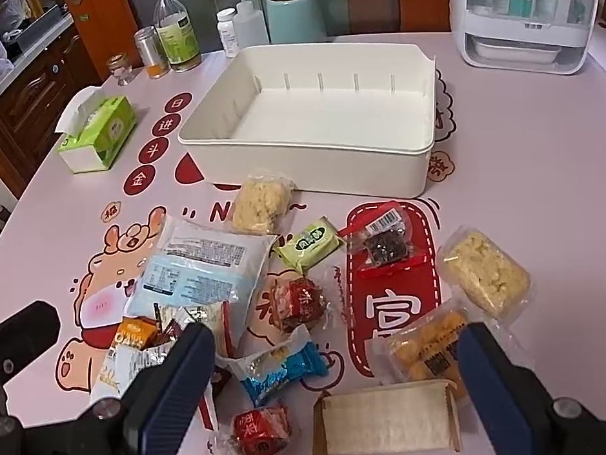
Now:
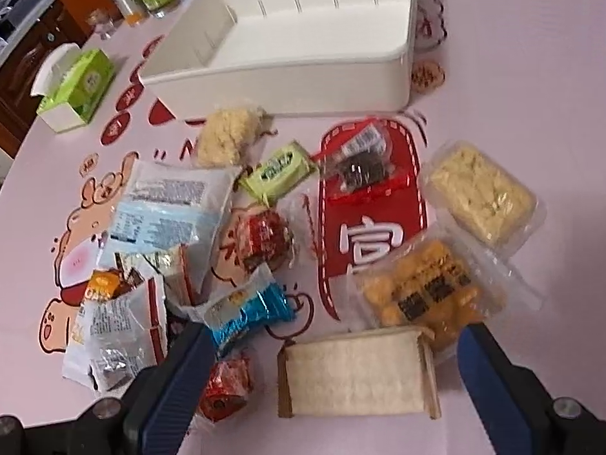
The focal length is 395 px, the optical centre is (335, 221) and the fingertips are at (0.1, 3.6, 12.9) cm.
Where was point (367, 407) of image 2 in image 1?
[400, 446]
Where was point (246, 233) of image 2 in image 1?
[286, 297]
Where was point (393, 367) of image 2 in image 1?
[424, 413]
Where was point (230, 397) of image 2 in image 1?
[273, 440]
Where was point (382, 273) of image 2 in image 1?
[409, 336]
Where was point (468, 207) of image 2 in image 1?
[478, 284]
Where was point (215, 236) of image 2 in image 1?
[252, 296]
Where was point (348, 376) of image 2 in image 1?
[384, 421]
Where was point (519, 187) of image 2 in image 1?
[518, 268]
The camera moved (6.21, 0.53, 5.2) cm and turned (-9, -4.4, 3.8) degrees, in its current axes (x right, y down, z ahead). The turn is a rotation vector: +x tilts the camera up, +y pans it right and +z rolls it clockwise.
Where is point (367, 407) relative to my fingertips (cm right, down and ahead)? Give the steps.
In image 1: (400, 446)
Lens distortion: too large to triangulate
Estimated depth ≈ 23.8 cm
Right of the camera ≈ 2.1 cm
Down from the camera ≈ 12.1 cm
From the fingertips = (right, down, depth) - fingertips = (2.1, 12.1, 23.8) - (0.1, 3.6, 12.9) = (2.0, 8.5, 10.9) cm
Between the fingers? no
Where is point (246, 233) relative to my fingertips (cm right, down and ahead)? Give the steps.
In image 1: (286, 297)
Lens distortion: small
With the camera's turn undone = (286, 297) rotated by (9, 4.4, -3.8) degrees = (320, 236)
Parallax in x = 320 - 246 = 74 px
Pixels from centre = 320 - 335 = -15 px
Depth = (focal length × move right - pixels from centre × move ahead) / parallax = (395 × 6.21 - (-15) × 5.2) / 74 = (2452.95 - (-78)) / 74 = 2530.95 / 74 = 34.2 cm
Right of the camera ≈ -7.9 cm
Down from the camera ≈ 1.0 cm
From the fingertips = (right, down, depth) - fingertips = (-7.9, 1.0, 34.2) - (0.1, 3.6, 12.9) = (-8.0, -2.6, 21.3) cm
Between the fingers? no
